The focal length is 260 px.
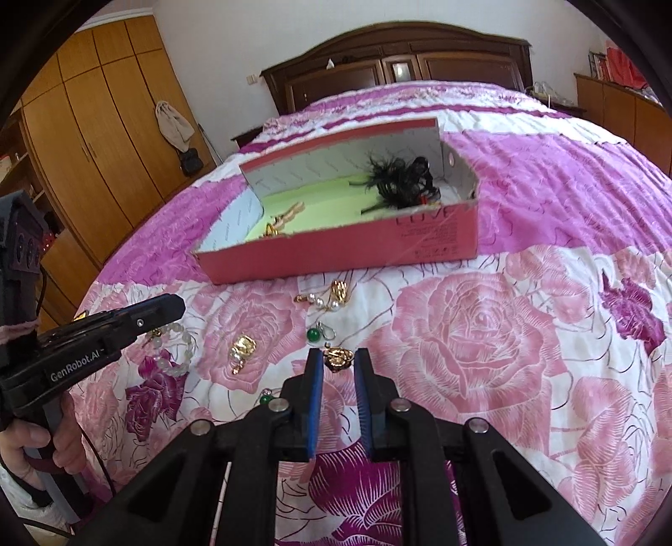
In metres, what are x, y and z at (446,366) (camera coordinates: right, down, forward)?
(0.062, 0.042, 0.132)

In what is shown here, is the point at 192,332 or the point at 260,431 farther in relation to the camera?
the point at 192,332

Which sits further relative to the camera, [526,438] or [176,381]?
[176,381]

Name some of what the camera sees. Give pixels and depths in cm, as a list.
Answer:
- green bead earring (318, 333): 18.3 cm
- gold rose brooch (338, 358): 12.3 cm
- gold square earring (241, 350): 19.4 cm

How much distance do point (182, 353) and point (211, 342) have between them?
34 millimetres

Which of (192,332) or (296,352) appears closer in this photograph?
(296,352)

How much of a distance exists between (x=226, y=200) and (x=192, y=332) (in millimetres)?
287

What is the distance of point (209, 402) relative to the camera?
16.1cm

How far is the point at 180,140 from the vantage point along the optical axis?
165.6cm

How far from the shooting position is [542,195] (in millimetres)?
203

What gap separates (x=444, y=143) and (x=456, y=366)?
24.6cm

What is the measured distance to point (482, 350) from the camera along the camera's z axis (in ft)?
0.428

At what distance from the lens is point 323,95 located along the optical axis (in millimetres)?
1457

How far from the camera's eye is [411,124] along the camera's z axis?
23.7cm

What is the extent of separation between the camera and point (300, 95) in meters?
1.492

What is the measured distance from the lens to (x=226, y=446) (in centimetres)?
5.8

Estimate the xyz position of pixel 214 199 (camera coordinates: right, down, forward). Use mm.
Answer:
(-278, -211, 512)

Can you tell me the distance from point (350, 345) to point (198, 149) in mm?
2569
